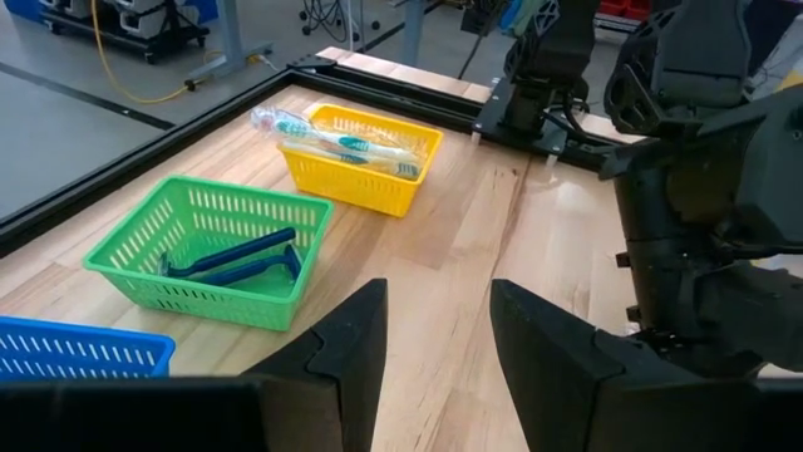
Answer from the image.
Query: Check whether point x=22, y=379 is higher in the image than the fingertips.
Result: no
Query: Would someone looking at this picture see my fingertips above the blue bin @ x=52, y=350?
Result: yes
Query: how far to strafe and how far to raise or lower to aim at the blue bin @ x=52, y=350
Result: 23 cm to the left, 10 cm down
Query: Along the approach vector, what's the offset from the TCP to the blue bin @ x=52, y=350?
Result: 11 cm
